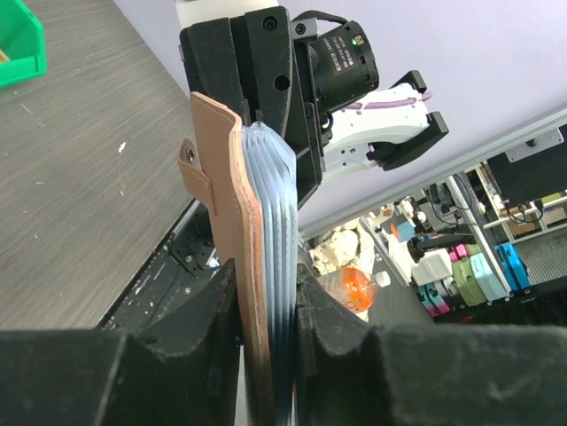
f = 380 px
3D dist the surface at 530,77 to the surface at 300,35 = 72.5 cm
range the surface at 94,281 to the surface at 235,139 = 46.1 cm
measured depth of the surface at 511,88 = 76.3 cm
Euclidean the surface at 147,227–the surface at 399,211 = 110.5 cm
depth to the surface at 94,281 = 49.0 cm
